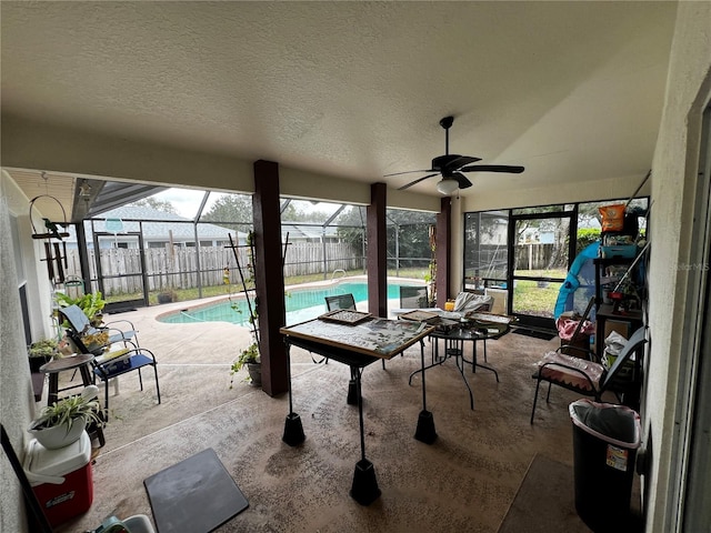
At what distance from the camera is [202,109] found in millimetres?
1800

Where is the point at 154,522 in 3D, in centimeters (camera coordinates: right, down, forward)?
(-115, 146, 167)

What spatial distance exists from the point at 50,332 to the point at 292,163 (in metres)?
4.67

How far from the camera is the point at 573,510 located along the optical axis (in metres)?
1.66

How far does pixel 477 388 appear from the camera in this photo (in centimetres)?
302

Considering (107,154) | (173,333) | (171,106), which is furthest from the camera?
(173,333)

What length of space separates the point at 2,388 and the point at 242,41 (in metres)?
1.87

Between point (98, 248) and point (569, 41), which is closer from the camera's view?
point (569, 41)

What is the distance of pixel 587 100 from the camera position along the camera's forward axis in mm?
1960

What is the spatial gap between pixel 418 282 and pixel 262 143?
25.1 ft

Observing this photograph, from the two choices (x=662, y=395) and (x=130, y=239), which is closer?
(x=662, y=395)

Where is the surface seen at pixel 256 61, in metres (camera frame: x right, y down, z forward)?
(-0.46, -0.95, 1.36)

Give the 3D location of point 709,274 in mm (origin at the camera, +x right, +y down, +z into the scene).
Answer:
(967, 23, 797)

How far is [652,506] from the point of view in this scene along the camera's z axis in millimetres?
1159

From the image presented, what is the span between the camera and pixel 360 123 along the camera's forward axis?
2.13m

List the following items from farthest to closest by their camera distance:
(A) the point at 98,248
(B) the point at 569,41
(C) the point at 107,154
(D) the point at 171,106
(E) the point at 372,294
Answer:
(A) the point at 98,248 > (E) the point at 372,294 > (C) the point at 107,154 > (D) the point at 171,106 > (B) the point at 569,41

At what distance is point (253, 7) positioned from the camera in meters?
1.05

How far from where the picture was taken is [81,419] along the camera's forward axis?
5.74ft

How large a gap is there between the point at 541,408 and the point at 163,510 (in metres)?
2.99

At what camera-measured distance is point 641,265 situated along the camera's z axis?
325cm

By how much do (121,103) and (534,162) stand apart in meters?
3.84

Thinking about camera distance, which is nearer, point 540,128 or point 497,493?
point 497,493

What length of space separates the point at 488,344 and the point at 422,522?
3.06 m
